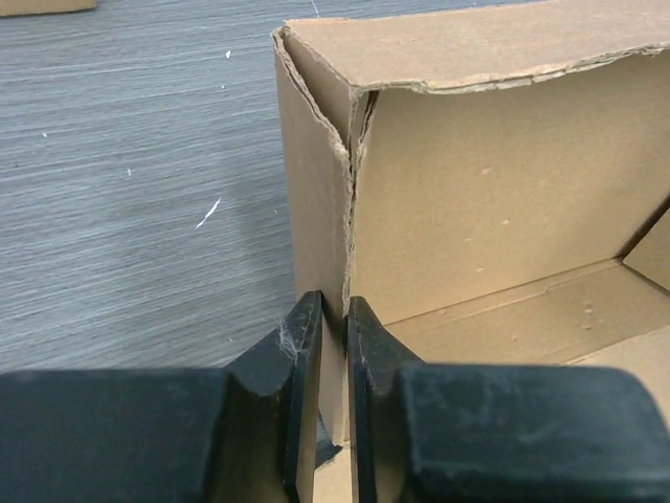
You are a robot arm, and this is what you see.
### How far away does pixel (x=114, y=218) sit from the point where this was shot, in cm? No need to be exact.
25 centimeters

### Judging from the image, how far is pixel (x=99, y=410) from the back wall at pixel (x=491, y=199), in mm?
209 millimeters

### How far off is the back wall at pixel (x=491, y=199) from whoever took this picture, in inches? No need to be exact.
8 inches

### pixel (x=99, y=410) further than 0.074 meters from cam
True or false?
false

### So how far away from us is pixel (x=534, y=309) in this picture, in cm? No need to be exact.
29 centimeters

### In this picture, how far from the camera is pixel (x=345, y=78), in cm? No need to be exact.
10 centimeters

